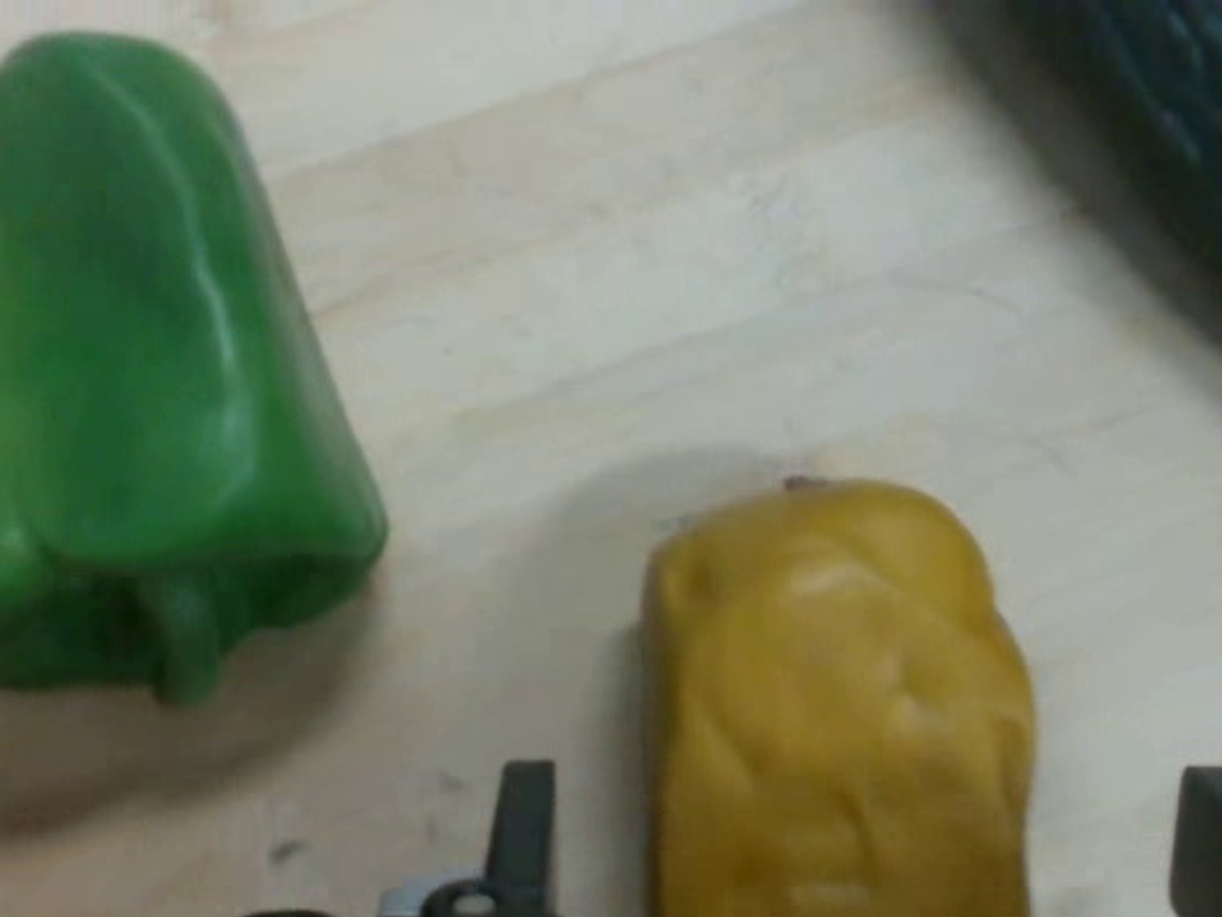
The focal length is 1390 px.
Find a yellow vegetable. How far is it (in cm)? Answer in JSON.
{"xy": [842, 705], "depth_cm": 19.1}
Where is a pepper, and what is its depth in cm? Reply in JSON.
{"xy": [128, 483], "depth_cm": 16.7}
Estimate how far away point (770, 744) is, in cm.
19.1
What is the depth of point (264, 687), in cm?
23.1
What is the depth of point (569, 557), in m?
0.236
